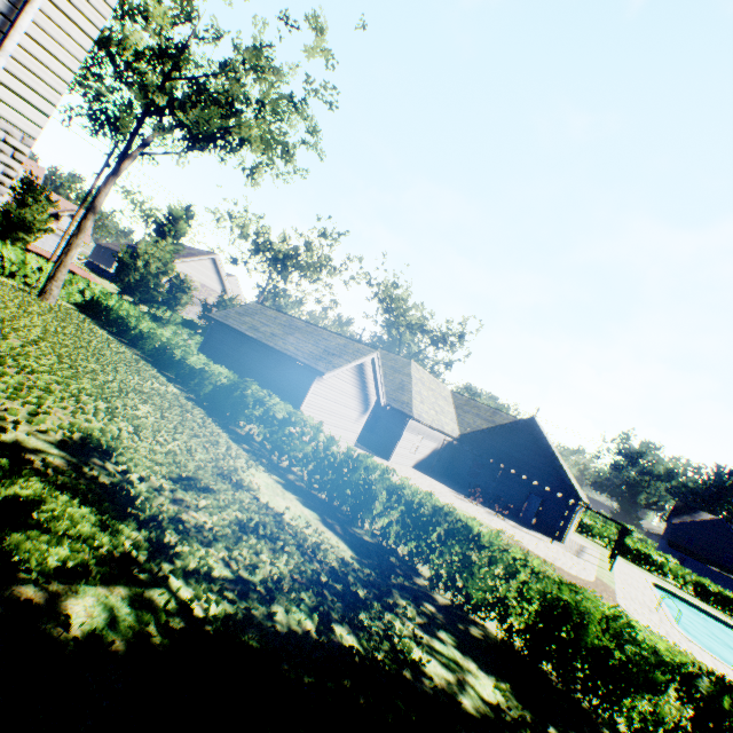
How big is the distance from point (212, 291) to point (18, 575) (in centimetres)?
5698

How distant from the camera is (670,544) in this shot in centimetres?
6109

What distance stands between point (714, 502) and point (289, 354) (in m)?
93.0

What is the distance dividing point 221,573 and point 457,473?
29705 mm

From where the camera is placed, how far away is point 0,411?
5121mm

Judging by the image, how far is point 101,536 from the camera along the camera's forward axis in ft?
12.4

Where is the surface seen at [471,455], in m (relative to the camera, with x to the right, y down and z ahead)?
(9.11, 7.71, 31.84)

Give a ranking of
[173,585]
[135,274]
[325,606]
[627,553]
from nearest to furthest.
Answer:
[173,585] → [325,606] → [135,274] → [627,553]

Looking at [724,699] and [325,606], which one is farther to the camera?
[724,699]

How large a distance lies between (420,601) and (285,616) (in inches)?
167

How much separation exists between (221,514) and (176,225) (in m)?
48.2

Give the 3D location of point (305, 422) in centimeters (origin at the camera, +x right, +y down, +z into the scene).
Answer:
(-214, 194, 1280)

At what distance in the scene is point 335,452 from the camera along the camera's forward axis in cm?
1223

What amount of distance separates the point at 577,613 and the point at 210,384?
14.0 meters

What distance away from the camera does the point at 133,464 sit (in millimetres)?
6012

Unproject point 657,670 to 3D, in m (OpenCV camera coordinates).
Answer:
(4.98, 5.19, 6.26)

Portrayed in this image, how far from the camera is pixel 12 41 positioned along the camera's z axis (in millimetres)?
4203

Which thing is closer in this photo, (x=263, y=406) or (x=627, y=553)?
(x=263, y=406)

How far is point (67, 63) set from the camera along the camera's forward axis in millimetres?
4664

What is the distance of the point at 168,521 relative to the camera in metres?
5.04

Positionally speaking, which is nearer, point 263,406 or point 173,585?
point 173,585

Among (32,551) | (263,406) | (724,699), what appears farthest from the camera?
(263,406)

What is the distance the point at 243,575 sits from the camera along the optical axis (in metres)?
4.93
